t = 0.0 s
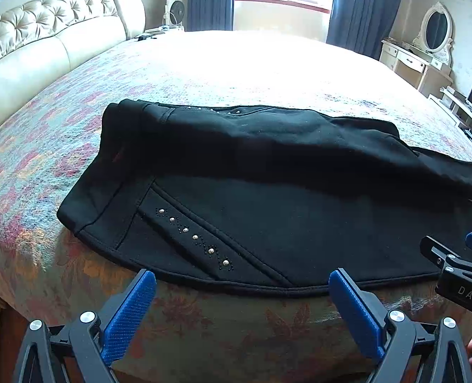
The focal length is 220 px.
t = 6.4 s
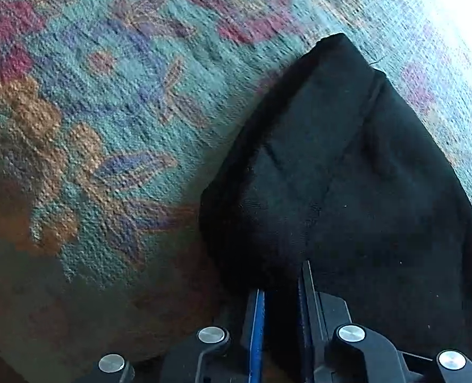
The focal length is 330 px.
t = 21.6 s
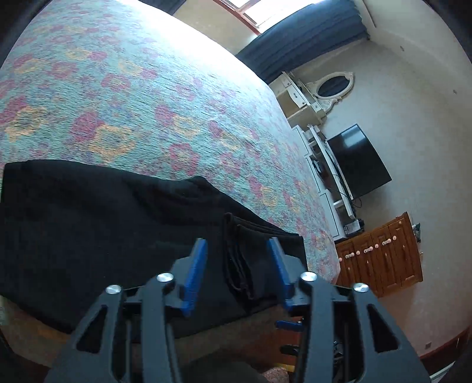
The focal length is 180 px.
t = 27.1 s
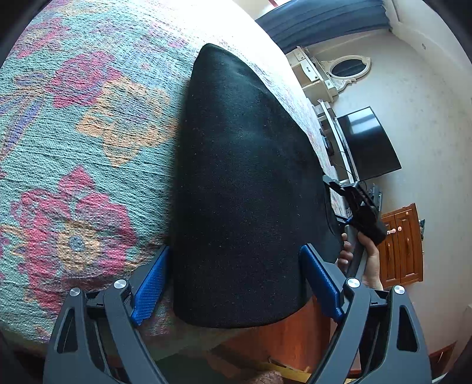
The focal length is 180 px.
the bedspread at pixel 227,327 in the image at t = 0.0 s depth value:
5.9 inches
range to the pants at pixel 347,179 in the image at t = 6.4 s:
6.3 inches
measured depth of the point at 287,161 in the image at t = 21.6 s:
31.4 inches
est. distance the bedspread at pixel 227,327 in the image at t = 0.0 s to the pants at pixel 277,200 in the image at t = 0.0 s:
5.0 inches
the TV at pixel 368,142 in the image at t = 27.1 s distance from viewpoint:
57.0 inches
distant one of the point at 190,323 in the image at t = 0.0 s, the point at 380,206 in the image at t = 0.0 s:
The point at 380,206 in the image at t = 0.0 s
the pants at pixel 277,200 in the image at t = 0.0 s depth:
8.4 inches
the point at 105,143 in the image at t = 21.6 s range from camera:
8.9 inches
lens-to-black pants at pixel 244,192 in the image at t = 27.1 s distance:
4.7 inches
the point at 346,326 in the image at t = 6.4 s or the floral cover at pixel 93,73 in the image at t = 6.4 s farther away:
The floral cover at pixel 93,73 in the image at t = 6.4 s
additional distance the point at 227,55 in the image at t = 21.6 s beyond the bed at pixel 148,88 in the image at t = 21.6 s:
29.2 inches
